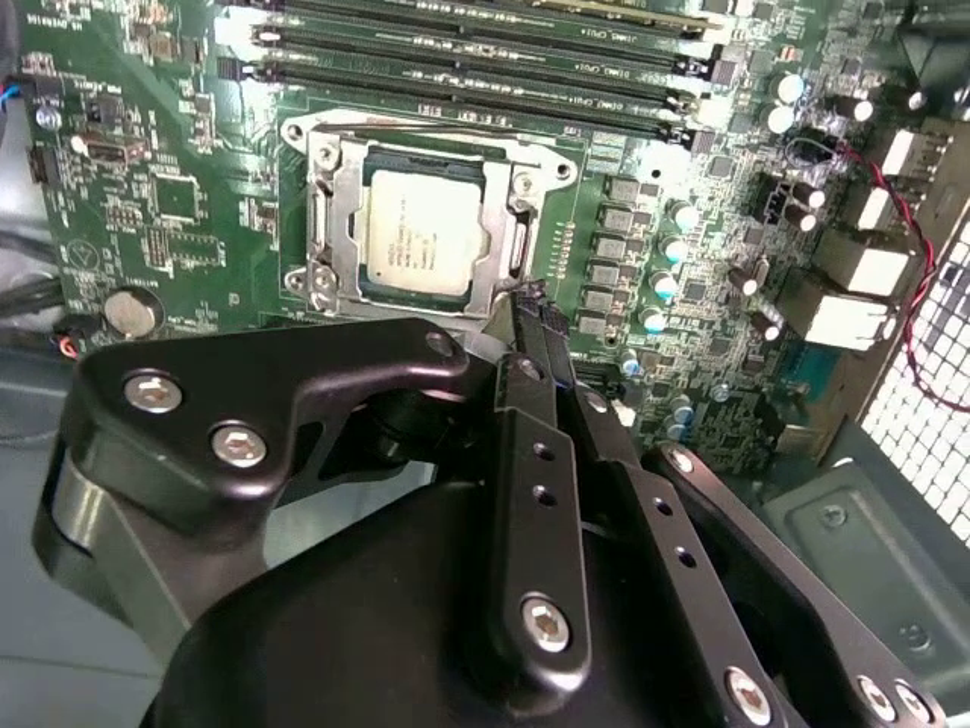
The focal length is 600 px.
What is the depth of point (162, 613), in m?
0.064
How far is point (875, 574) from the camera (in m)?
0.173
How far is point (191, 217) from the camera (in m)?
0.224
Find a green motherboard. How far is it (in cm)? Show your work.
Position in the image: (250, 163)
Endpoints: (53, 235), (817, 235)
Apparent span = 817 - 53 = 764 px
Real span ≈ 28.8 cm
Depth = focal length * real span / apparent span = 600 * 28.8 / 764 = 22.6 cm
